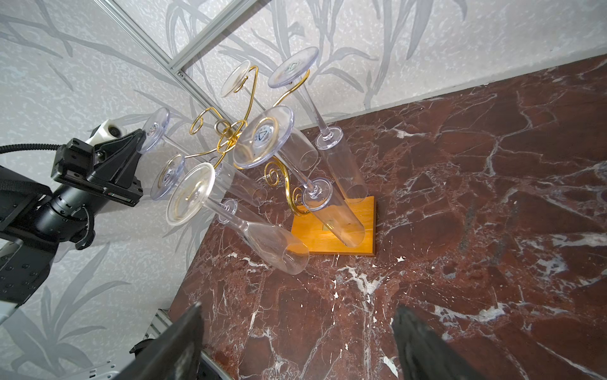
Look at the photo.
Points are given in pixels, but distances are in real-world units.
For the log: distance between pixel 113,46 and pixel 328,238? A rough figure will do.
87 centimeters
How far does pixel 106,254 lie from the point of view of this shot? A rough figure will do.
66 centimeters
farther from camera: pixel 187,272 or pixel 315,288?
pixel 187,272
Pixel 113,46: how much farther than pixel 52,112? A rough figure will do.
10 centimeters
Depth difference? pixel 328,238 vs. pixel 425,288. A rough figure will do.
13 centimeters
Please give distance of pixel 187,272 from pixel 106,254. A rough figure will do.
24 centimeters
